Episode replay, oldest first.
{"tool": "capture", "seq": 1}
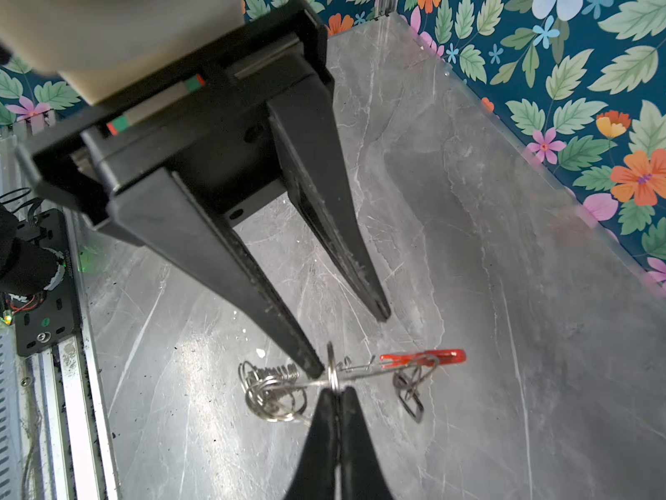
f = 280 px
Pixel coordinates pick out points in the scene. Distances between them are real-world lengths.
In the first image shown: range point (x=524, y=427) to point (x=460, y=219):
10.3 in
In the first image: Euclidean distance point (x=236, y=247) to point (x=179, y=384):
13.6 in
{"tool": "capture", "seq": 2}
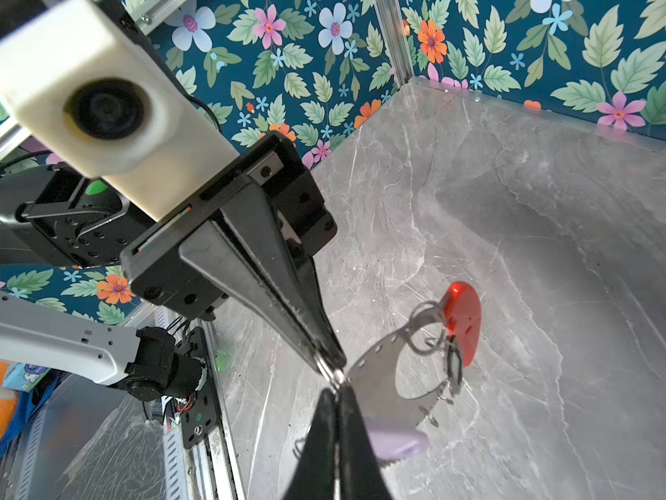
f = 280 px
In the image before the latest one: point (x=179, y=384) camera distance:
14.1 in
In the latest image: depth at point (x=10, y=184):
8.0 in
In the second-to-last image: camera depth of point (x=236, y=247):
3.8 in
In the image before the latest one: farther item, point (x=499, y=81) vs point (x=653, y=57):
point (x=499, y=81)
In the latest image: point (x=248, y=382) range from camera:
18.8 in
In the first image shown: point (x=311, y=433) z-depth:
2.9 in
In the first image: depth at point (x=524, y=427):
13.2 in
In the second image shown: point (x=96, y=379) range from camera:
15.1 in
